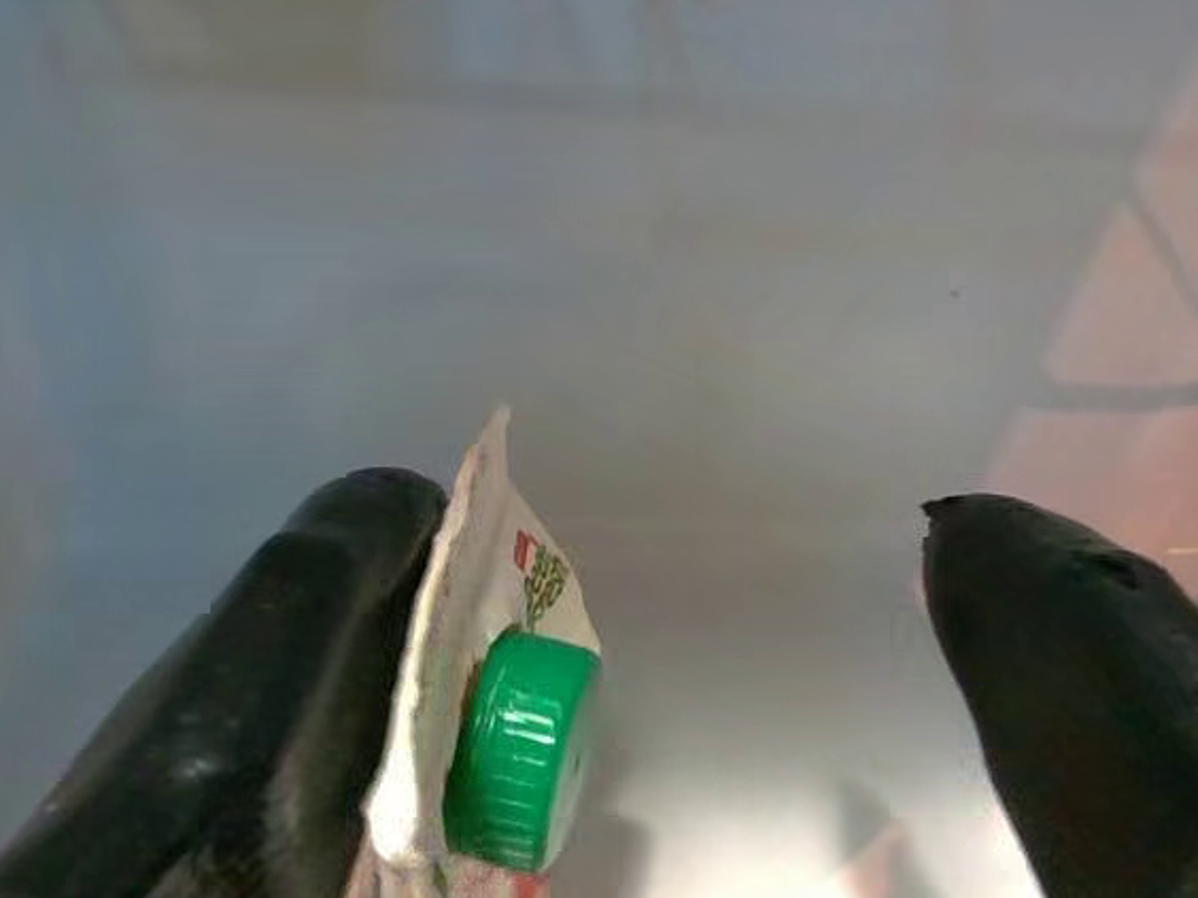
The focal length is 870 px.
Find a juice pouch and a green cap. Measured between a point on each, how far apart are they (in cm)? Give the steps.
Juice pouch: pixel (470, 805), depth ≈ 8.2 cm
Green cap: pixel (525, 735), depth ≈ 8.4 cm
Difference across the image ≈ 0.8 cm
Depth difference = 8.4 − 8.2 = 0.2 cm
Distance = √(difference across the image² + depth difference²) = √(0.8² + 0.2²) = 0.8 cm
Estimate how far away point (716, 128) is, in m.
0.189
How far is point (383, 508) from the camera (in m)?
0.081
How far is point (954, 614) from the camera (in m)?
0.092
